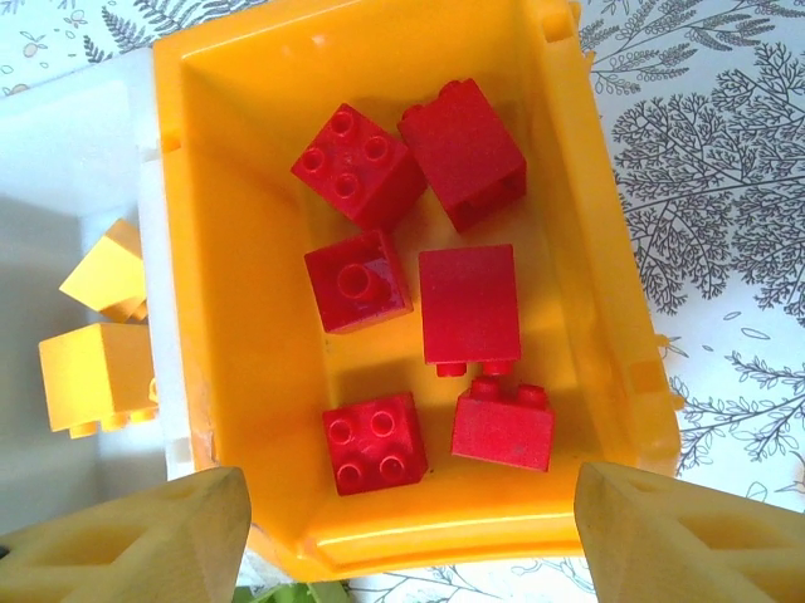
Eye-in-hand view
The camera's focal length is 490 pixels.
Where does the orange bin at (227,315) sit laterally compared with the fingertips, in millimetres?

54 mm to the left

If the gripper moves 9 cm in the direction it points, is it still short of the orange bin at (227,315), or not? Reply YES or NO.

NO

